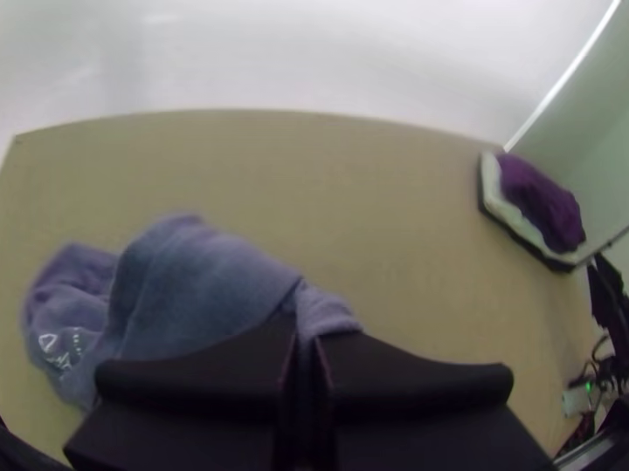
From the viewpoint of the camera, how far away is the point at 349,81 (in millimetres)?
619

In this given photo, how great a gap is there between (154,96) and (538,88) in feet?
3.830

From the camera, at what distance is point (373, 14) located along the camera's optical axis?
478mm

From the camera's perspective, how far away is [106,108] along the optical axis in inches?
18.44

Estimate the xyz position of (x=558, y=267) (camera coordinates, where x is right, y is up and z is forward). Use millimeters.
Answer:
(578, -71, 535)

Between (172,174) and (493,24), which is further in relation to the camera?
(493,24)

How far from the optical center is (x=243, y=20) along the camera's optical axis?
0.430 metres

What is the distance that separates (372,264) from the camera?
39.1cm

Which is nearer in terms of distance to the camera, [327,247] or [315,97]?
[327,247]

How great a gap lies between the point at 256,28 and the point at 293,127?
0.702ft

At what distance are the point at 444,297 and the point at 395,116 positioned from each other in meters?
0.545

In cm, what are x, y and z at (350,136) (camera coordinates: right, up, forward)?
(6.7, 18.0, 52.5)

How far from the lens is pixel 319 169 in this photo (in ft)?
1.487

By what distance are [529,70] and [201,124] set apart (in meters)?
0.972

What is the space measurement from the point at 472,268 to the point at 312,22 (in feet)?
1.742

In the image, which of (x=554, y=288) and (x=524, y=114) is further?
(x=524, y=114)

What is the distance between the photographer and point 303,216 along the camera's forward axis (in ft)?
1.304

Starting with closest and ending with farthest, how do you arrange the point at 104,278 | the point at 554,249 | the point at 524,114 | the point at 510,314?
1. the point at 104,278
2. the point at 510,314
3. the point at 554,249
4. the point at 524,114

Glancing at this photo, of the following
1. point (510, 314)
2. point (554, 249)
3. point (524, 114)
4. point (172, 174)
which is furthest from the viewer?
point (524, 114)

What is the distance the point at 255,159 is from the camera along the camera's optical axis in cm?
42.5

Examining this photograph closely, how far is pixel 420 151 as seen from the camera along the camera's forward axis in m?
0.578

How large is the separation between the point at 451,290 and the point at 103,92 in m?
0.722

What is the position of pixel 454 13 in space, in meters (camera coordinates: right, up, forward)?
(0.325, 0.507, 0.491)
